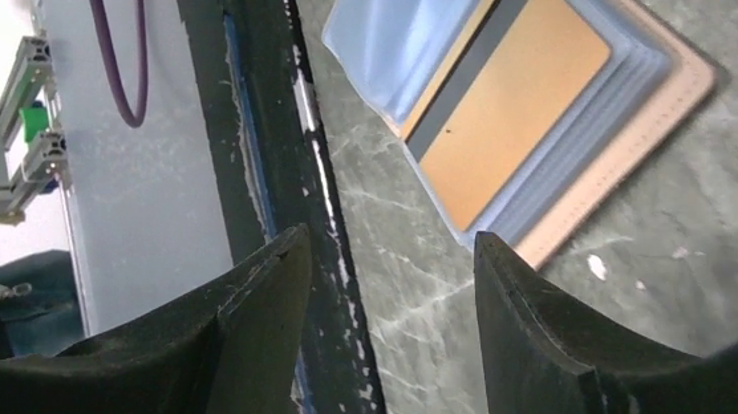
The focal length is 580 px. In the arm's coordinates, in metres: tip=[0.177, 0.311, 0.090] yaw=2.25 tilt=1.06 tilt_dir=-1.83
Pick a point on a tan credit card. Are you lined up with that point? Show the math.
Tan credit card: pixel (527, 53)
Spot straight below the gripper: (546, 211)
Error right in the image ≈ -0.003 m
Error up in the image ≈ 0.052 m
Image right, in the arm's axes = (cos(yaw), sin(yaw)) = (cos(2.25), sin(2.25)) = (-0.628, 0.778)
Image up, in the arm's axes = (-sin(yaw), cos(yaw)) = (-0.778, -0.628)
Move = error right · image right + error up · image up = -0.003 · (-0.628, 0.778) + 0.052 · (-0.778, -0.628) = (-0.039, -0.035) m
Goal = tip + move = (0.177, 0.311) + (-0.039, -0.035) = (0.138, 0.276) m
Length of the move = √((-0.039)² + (-0.035)²) = 0.052 m
Lined up (within 0.02 m)? 0.052 ≥ 0.02, so no
